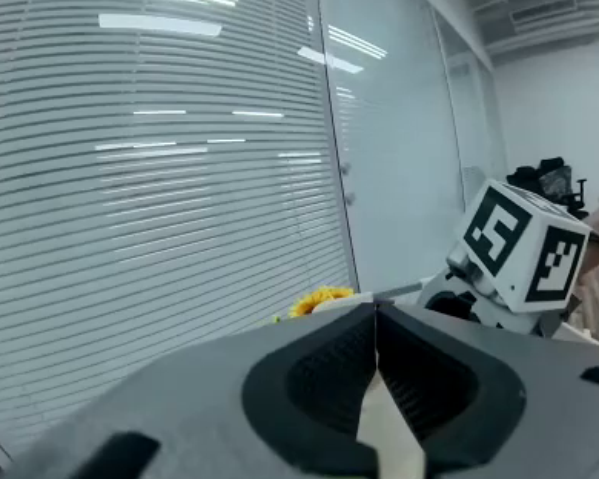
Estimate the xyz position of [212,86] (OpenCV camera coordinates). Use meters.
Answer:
(-0.225, -0.341, 0.485)

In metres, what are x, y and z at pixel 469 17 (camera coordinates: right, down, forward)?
(1.718, -2.466, 1.351)

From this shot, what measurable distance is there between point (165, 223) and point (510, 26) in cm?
394.3

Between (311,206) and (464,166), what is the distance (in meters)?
1.292

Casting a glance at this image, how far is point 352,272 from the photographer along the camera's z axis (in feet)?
2.477

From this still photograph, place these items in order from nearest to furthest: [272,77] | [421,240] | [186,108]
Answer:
[186,108]
[272,77]
[421,240]

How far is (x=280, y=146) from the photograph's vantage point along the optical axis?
592 millimetres

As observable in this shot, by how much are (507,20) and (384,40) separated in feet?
9.711

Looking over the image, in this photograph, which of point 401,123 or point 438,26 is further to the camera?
point 438,26

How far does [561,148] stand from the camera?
1.556 metres

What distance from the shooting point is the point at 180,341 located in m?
0.532

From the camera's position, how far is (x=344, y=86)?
659 mm

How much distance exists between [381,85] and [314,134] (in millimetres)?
427

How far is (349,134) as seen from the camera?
691mm

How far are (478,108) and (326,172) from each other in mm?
1970

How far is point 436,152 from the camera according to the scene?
1019 mm

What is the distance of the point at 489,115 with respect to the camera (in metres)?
1.682

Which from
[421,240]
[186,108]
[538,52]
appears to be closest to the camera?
[186,108]

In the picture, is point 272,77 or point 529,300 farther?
point 272,77

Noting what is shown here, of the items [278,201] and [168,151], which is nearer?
[168,151]

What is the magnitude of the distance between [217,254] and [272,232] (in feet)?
0.470

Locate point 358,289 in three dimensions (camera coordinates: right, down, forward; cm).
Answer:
(19.0, 17.2, 76.8)

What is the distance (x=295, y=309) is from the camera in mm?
470
